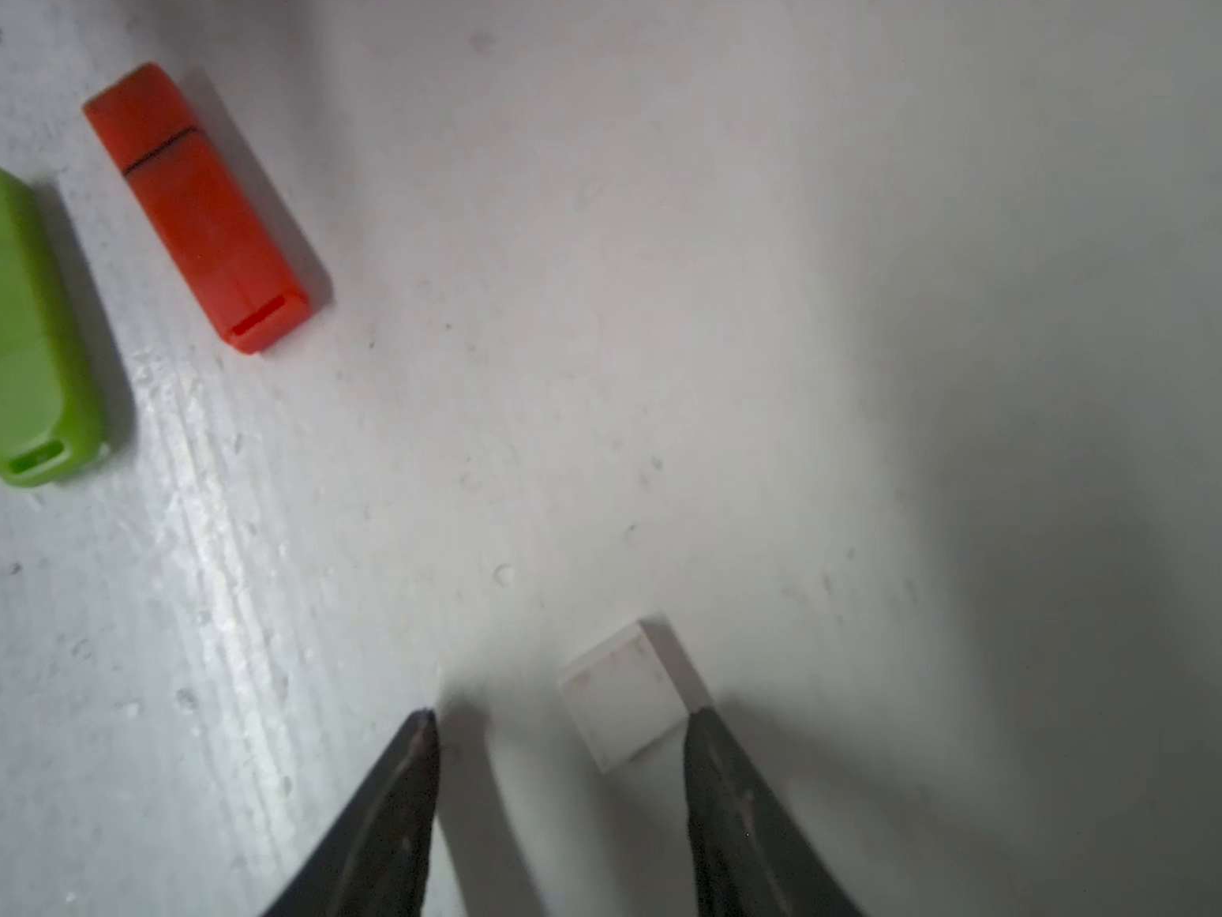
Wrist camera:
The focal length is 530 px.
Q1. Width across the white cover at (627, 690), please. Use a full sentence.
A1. In reality, the white cover at (627, 690) is 1.9 cm wide.

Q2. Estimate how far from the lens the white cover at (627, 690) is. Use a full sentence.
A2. The camera sees the white cover at (627, 690) at a depth of 9.7 cm.

